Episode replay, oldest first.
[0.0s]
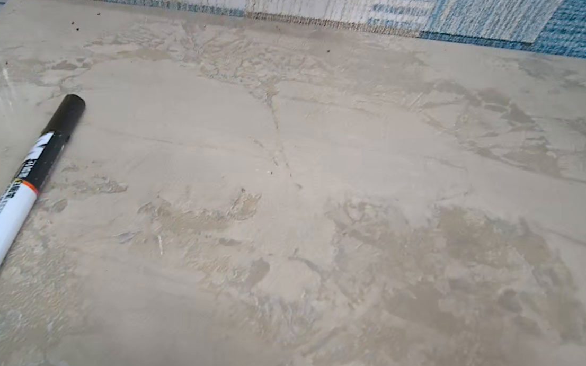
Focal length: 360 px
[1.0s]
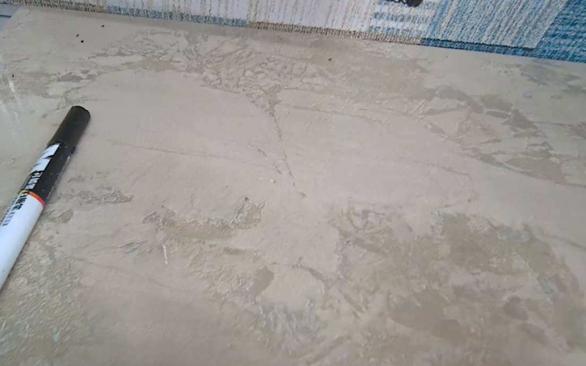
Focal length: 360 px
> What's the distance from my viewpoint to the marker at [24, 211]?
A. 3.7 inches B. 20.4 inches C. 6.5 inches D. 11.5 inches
C
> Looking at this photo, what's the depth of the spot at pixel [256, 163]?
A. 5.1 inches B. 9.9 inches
B
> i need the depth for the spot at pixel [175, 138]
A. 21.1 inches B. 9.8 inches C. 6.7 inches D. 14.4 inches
B
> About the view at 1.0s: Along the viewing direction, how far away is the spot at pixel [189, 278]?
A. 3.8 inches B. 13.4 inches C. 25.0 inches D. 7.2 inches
D
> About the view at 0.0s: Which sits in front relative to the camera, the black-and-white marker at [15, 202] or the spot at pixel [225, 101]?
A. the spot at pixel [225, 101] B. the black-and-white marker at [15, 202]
B
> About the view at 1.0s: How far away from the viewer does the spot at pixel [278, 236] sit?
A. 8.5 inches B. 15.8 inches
A
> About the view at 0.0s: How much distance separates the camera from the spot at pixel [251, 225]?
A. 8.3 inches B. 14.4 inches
A
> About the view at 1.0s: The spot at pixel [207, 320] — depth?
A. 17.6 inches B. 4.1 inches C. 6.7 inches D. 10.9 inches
C
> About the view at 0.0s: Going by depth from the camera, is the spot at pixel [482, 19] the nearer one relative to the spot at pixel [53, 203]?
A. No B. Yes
A
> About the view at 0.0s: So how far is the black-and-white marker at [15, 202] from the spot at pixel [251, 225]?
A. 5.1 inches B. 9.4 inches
A
